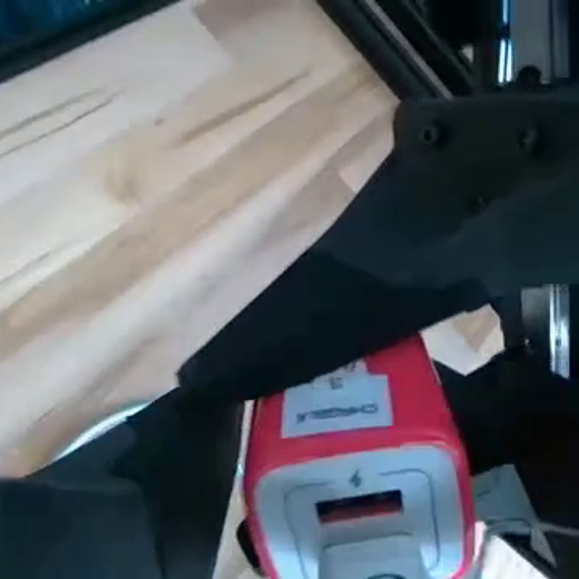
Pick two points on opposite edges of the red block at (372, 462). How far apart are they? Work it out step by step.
Real span ≈ 3.1 cm
Edges: (244, 473), (465, 455)
Span in pixels = √((465 - 244)² + (473 - 455)²) = 222 px
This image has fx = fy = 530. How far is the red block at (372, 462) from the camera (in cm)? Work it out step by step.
Distance from the camera = focal length · real span / span in pixels = 530 · 3.1 / 222 = 7.4 cm
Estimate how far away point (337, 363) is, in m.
0.083
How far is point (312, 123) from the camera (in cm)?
35.9
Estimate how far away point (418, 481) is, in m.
0.073
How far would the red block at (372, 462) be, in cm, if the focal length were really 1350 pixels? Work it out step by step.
Distance from the camera = focal length · real span / span in pixels = 1350 · 3.1 / 222 = 18.9 cm
